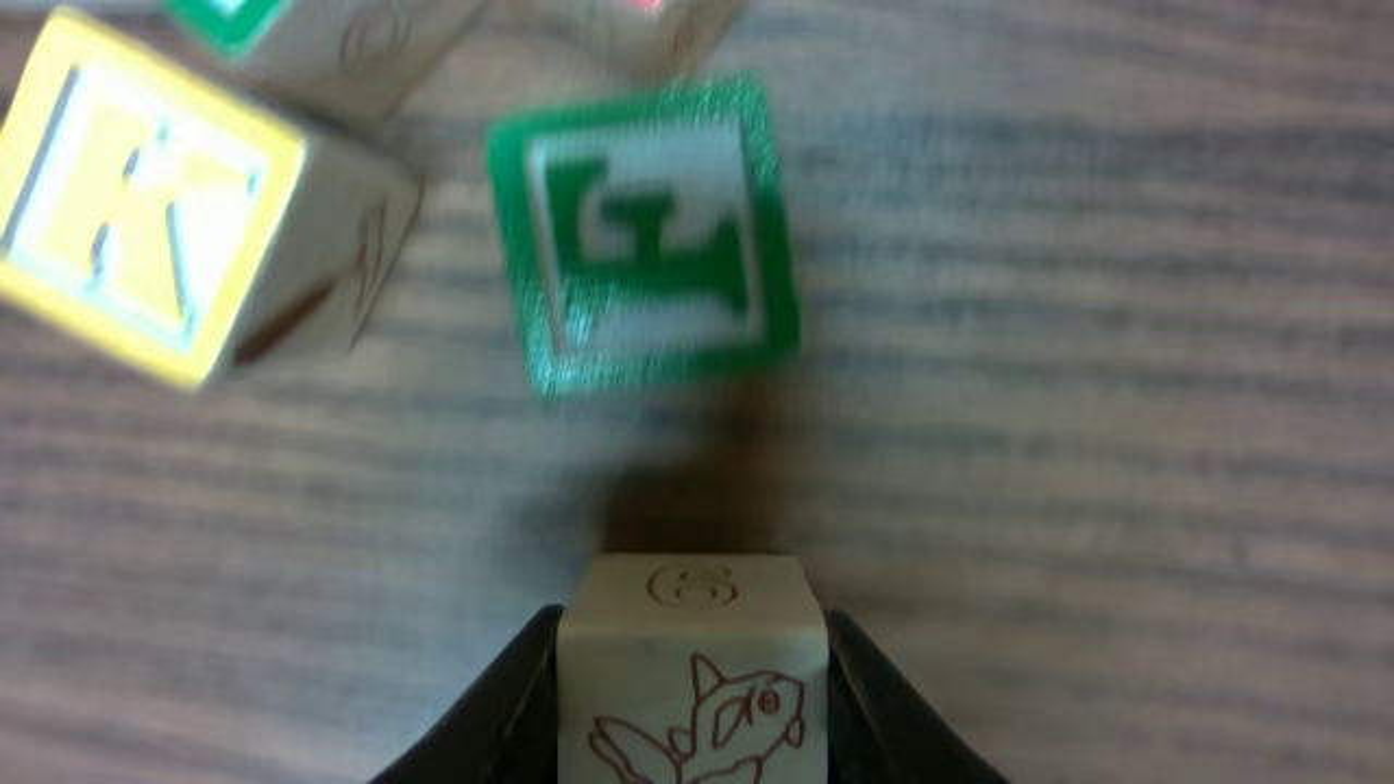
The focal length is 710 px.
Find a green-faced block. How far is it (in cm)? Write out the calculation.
Location: (637, 177)
Edges: (622, 101), (672, 380)
Span in pixels = √((672 - 622)² + (380 - 101)²) = 283 px
True span ≈ 2.8 cm
Distance from the camera = focal length × true span / span in pixels = 710 × 2.8 / 283 = 7.0 cm
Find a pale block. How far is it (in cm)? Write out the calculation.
Location: (693, 632)
Edges: (558, 669), (826, 669)
Span in pixels = 826 - 558 = 268 px
True span ≈ 2.9 cm
Distance from the camera = focal length × true span / span in pixels = 710 × 2.9 / 268 = 7.7 cm
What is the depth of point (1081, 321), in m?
0.102
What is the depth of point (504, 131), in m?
0.071
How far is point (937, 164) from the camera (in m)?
0.100
